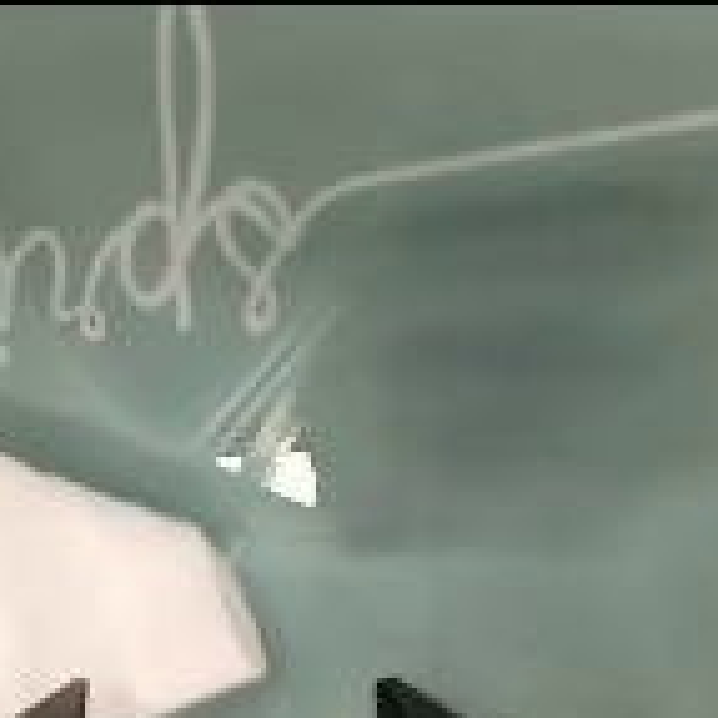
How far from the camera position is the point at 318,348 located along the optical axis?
17.2 centimetres

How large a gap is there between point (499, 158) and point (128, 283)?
2.42 inches

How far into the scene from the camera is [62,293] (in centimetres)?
18.4

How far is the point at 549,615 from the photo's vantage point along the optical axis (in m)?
0.181

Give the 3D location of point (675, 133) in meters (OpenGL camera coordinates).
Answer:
(0.036, 0.025, -0.141)

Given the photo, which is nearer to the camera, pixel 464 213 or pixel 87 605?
pixel 464 213

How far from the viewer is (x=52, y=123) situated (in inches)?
6.59

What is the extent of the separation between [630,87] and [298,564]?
3.72 inches

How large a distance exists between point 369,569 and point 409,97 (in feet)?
0.258

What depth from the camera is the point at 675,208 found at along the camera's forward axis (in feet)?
0.476

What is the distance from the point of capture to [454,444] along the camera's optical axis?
171 mm

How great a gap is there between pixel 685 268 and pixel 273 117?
0.055 m

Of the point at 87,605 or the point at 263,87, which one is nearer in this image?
the point at 263,87

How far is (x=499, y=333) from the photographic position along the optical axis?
0.526ft

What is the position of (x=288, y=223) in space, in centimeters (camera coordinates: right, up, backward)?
(-1.0, 1.9, -16.4)

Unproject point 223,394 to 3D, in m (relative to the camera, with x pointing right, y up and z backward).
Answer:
(-0.021, -0.005, -0.183)

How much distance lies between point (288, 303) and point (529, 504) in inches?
1.81

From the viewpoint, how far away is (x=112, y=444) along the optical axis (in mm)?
197

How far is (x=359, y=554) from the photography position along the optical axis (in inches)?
7.44

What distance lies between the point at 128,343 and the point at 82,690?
5.7 centimetres
